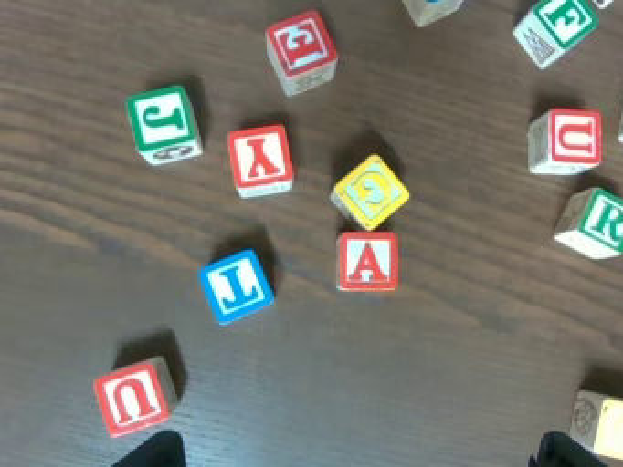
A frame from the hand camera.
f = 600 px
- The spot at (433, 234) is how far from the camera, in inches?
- It's about 13.4 inches away.
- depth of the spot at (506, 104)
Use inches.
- 13.8 inches, roughly.
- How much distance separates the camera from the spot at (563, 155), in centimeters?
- Its depth is about 31.9 centimeters.
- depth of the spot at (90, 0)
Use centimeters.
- Around 34.7 centimeters.
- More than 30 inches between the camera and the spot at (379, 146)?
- No
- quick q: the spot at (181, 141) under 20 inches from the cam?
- Yes
